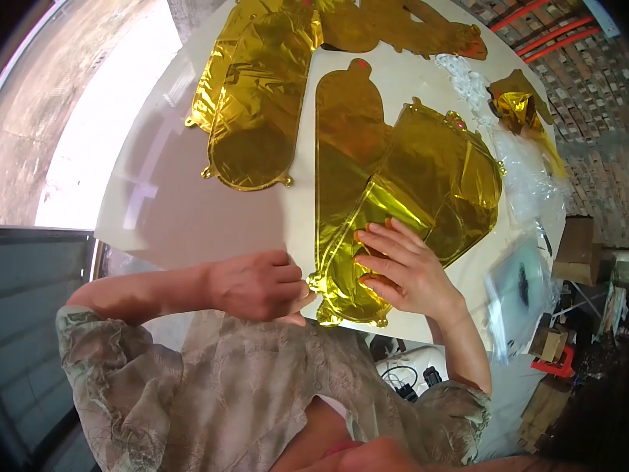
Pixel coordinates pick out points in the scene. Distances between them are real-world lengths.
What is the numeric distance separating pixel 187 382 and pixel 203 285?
0.110m

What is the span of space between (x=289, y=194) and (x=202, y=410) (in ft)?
0.892

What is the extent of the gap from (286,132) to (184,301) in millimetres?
253

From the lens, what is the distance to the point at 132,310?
8.37 inches

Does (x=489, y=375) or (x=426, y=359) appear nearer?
(x=489, y=375)

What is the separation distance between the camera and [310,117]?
1.045 ft

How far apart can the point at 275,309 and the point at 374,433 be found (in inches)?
7.00

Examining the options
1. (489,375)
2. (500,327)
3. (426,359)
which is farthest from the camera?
(426,359)

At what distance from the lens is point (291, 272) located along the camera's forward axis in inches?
10.04

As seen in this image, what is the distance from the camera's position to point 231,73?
293mm

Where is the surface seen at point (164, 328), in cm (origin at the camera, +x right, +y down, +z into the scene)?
(-77.5, 46.0, 100.6)

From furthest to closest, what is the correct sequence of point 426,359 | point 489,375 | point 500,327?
point 426,359 > point 500,327 > point 489,375

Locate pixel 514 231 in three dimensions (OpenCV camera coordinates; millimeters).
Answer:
(428, -17, 391)

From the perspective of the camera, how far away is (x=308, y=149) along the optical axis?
318mm

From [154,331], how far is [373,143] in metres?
1.355

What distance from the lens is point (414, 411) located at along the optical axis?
9.61 inches

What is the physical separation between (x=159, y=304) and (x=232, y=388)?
124 millimetres

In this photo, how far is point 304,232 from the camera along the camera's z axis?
0.317 metres

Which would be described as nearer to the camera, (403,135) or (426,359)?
(403,135)

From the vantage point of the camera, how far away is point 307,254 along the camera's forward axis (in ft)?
1.041

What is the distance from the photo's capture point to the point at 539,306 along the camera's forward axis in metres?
0.396

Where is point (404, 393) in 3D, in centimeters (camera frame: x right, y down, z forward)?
(31.5, 54.7, 67.6)
